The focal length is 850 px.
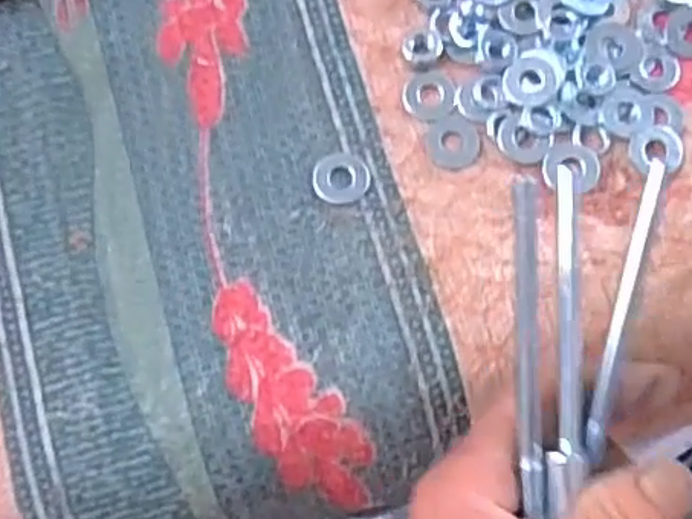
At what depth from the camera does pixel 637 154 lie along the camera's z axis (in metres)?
0.288

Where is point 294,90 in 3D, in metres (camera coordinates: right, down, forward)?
(-0.018, -0.060, 0.298)

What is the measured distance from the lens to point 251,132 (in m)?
0.294

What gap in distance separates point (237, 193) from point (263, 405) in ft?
0.234

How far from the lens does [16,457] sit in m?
0.265

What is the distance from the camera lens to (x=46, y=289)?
27.8 cm

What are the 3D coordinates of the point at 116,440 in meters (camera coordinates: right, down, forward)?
(-0.070, 0.055, 0.268)

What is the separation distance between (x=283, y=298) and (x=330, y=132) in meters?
0.061

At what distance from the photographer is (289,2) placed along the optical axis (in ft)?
0.999

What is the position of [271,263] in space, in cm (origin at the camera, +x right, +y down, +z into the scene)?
(-2.4, 0.1, 28.2)

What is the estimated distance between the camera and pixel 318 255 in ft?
0.925

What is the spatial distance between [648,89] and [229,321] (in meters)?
0.165

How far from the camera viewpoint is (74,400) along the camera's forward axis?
0.887 ft

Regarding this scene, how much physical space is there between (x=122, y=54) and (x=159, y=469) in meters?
0.141

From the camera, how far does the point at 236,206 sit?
0.943ft

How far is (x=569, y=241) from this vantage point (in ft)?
0.799

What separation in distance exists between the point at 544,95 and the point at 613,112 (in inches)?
0.98

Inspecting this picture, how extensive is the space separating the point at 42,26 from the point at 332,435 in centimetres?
17.2
